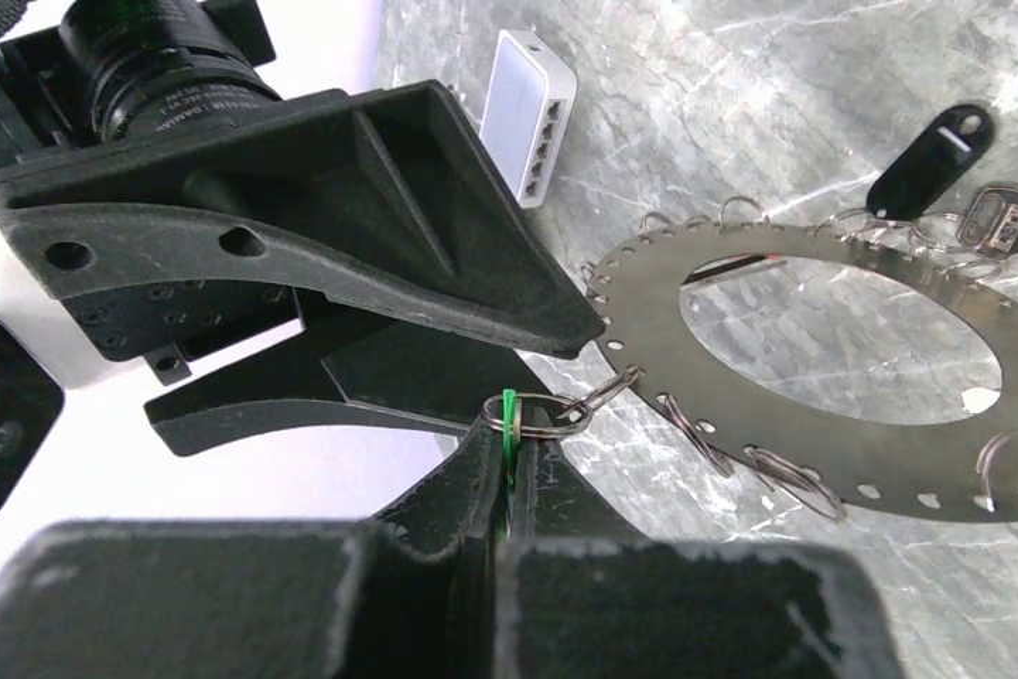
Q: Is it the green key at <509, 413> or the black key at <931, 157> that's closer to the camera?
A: The green key
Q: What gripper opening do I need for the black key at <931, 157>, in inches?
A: About 0.8 inches
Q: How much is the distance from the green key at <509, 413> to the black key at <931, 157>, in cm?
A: About 18.8 centimeters
